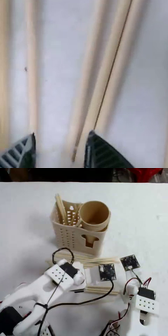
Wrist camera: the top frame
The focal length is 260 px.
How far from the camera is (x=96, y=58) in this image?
135 millimetres

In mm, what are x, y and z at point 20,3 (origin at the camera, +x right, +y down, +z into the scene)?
(-31, -40, 130)

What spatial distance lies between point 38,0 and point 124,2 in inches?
1.60

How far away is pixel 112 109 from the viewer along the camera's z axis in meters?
0.140

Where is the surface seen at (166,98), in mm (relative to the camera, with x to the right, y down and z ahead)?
(41, 7, 137)

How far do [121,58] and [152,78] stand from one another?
0.71 inches

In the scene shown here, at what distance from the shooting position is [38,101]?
142 millimetres

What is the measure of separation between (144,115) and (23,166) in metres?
0.068

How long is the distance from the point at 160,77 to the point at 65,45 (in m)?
0.049

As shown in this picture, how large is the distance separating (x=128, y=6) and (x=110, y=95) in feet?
0.141

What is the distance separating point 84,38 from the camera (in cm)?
13.3

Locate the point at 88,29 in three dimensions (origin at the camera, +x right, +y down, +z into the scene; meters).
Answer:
(0.002, -0.027, 0.132)

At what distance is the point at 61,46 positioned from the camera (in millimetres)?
136

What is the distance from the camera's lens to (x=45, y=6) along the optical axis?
13.2 cm

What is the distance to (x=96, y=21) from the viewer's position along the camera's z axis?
5.15 inches

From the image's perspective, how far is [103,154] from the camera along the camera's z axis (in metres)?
0.110

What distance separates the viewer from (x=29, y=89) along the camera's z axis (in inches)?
5.51

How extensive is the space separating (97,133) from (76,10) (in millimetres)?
64
